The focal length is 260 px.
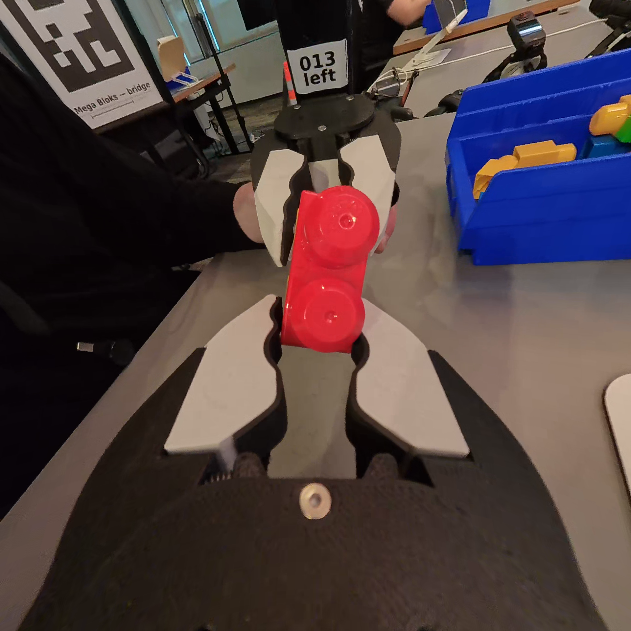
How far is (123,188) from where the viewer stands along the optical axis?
0.32m

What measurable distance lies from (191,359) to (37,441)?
29.0 cm

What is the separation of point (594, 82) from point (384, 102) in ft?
2.84

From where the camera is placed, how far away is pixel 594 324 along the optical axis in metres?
0.21

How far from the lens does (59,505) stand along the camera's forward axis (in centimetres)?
22.5

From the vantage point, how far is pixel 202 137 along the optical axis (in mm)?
2831

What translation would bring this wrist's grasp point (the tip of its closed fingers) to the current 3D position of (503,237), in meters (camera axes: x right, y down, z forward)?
(0.168, -0.063, 0.092)

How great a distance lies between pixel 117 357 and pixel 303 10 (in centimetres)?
34.0

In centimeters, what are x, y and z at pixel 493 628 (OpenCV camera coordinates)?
(2.5, 4.4, 3.7)

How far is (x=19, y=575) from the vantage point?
198 mm

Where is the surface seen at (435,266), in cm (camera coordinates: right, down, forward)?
(13.1, -5.4, 28.8)

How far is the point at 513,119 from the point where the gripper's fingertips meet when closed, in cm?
37.7

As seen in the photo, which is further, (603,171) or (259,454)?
(603,171)

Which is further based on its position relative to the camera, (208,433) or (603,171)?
(603,171)

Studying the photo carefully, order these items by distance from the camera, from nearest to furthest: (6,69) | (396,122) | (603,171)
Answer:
1. (603,171)
2. (6,69)
3. (396,122)

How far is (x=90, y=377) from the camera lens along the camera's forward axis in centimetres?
27.8

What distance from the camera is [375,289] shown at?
0.947 ft

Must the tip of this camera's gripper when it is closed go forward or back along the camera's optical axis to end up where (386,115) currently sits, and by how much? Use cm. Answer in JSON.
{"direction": "forward", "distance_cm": 3.8}

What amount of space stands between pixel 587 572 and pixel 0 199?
479 millimetres

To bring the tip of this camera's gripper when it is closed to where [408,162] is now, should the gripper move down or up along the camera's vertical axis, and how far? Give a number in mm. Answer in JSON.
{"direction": "up", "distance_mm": 254}

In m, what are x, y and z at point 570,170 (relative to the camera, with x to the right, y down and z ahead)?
(0.175, -0.099, 0.181)

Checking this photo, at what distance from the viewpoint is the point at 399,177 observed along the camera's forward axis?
427 millimetres

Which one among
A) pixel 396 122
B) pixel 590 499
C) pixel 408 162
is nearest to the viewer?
pixel 590 499

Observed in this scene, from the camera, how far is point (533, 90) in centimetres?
30.1

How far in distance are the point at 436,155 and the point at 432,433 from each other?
0.51 meters

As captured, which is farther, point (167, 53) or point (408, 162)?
point (167, 53)

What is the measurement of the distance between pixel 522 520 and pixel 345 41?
0.24 metres
